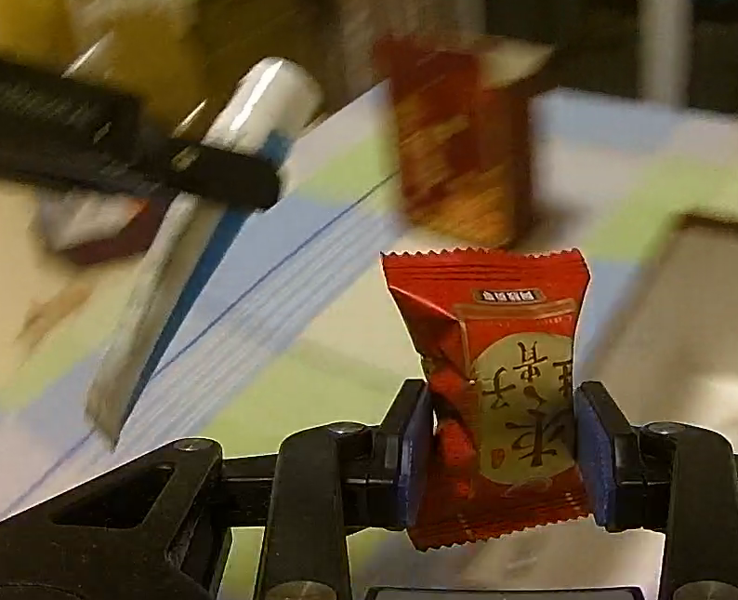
### Is the spot at pixel 279,132 set back farther from the camera than the spot at pixel 454,73? Write 1 for yes and 0 for no.
0

### When you look at this picture and think about how far things are from the camera, which would you say is nearer, the red candy packet near 497,398 or the tube near 200,240? Answer in a sentence.
Between the red candy packet near 497,398 and the tube near 200,240, the one that comes first in depth is the red candy packet.

### Depth reading at the spot at pixel 479,460? Answer in a sentence.
Measured from the camera, the spot at pixel 479,460 is 12.8 centimetres away.

### how far between the red candy packet near 497,398 and the tube near 200,240
Answer in a sentence.
The distance separating the red candy packet near 497,398 and the tube near 200,240 is roughly 11.8 centimetres.

### Looking at this photo, what's the depth of the spot at pixel 276,499? Answer in a sentence.
The image puts the spot at pixel 276,499 at a depth of 8.1 centimetres.

### how far past the spot at pixel 481,365 is the spot at pixel 709,411, depth-wise
Answer in a sentence.
The spot at pixel 709,411 is farther from the camera than the spot at pixel 481,365 by 24.1 centimetres.

### From the camera, how far is the spot at pixel 735,267? Answer in a sentence.
The spot at pixel 735,267 appears at a camera distance of 34.3 centimetres.

